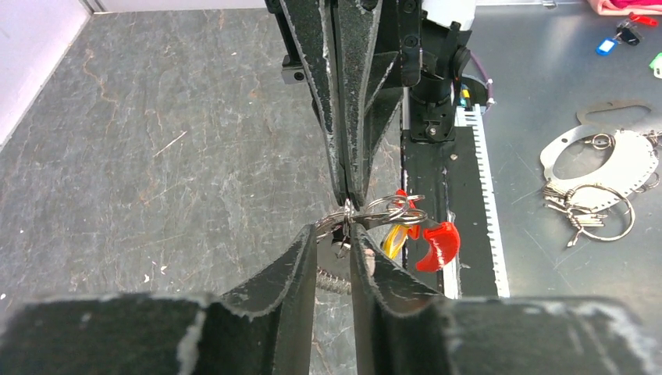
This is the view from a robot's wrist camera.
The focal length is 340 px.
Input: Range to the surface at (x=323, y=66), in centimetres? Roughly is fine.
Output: 13 centimetres
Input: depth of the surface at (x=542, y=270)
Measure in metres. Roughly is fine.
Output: 0.43 metres
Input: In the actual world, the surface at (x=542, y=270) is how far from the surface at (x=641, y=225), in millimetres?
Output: 156 millimetres
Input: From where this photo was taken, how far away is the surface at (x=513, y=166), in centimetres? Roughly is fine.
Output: 51 centimetres
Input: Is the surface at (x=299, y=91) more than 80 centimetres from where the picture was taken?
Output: No
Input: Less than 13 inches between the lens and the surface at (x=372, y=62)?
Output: Yes
